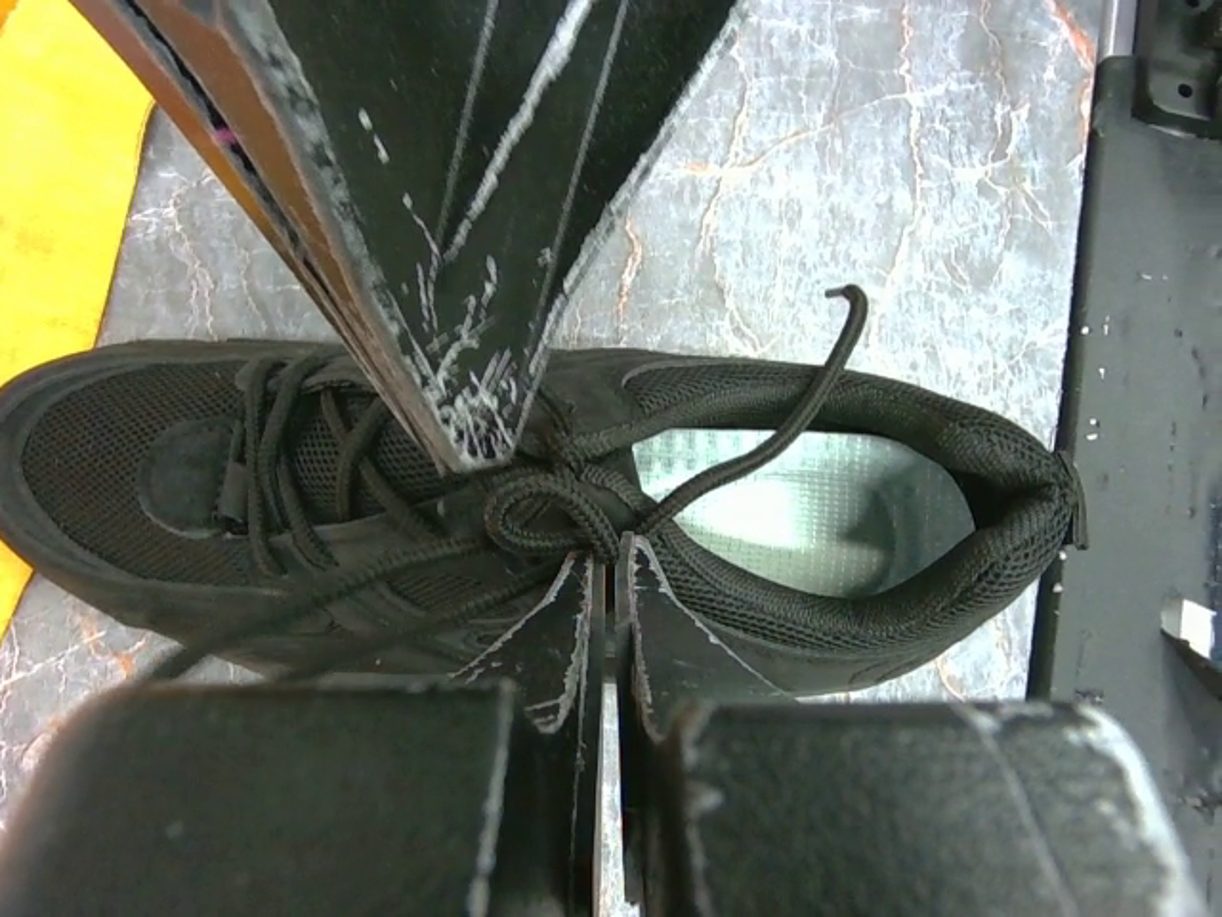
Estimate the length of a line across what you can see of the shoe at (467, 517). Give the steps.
Physical size ≈ 24.9 cm
Opposite edges: (17, 552), (1072, 472)
Size in the image = √((1072 - 17)² + (552 - 472)²) = 1058 px
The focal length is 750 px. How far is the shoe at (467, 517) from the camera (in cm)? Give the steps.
Depth = focal length · physical size / size in the image = 750 · 24.9 / 1058 = 17.7 cm
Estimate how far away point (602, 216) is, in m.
0.10
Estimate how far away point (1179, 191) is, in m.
0.29
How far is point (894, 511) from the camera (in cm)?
20.7
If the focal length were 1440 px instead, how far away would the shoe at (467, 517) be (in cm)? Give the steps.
Depth = focal length · physical size / size in the image = 1440 · 24.9 / 1058 = 33.9 cm
